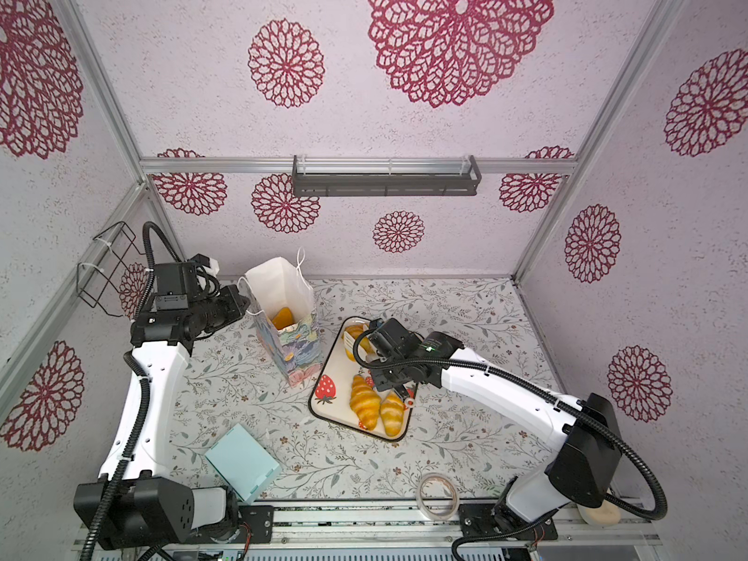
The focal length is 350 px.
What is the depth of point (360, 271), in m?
1.276
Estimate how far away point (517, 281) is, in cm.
128.5
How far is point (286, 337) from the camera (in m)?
0.791
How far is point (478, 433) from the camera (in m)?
0.894
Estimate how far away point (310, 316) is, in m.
0.815
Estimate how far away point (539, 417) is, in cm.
45.8
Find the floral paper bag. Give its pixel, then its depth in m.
(279, 292), 1.017 m
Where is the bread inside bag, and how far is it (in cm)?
(284, 317), 104.2 cm
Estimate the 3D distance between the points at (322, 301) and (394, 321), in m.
0.578
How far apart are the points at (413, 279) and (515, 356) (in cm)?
41.4
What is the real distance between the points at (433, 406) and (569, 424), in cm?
51.4
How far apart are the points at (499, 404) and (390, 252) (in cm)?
79.6
